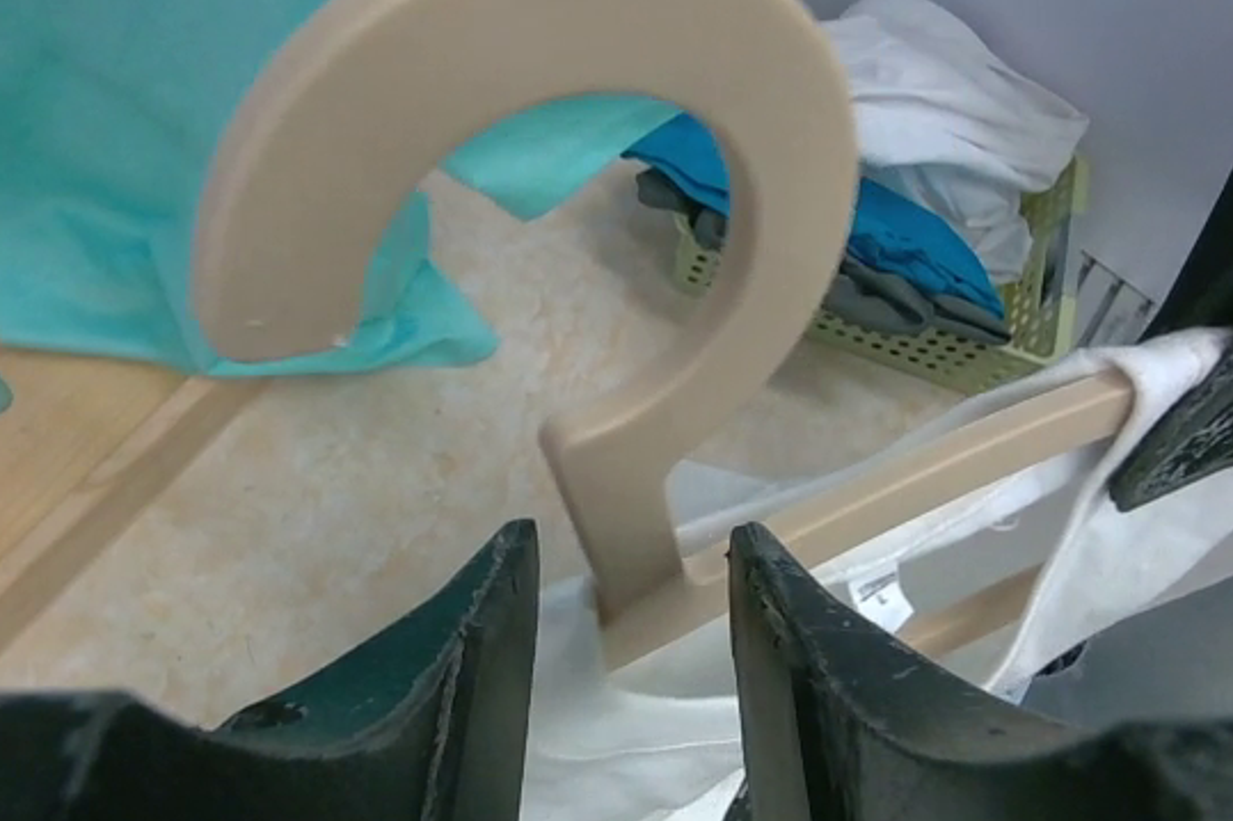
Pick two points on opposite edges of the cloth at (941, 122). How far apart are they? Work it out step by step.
True size ≈ 12.5 cm
Endpoints: (891, 189), (992, 56)
Size in pixels = sqrt((992 - 891)^2 + (189 - 56)^2) = 167 px
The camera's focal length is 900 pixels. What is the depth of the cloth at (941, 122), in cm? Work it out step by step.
Depth = focal length * true size / size in pixels = 900 * 12.5 / 167 = 67.4 cm
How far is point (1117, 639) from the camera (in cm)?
64.8
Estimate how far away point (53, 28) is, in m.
0.48
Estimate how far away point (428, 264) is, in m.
0.66
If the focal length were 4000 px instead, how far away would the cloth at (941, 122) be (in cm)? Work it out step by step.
Depth = focal length * true size / size in pixels = 4000 * 12.5 / 167 = 299.4 cm
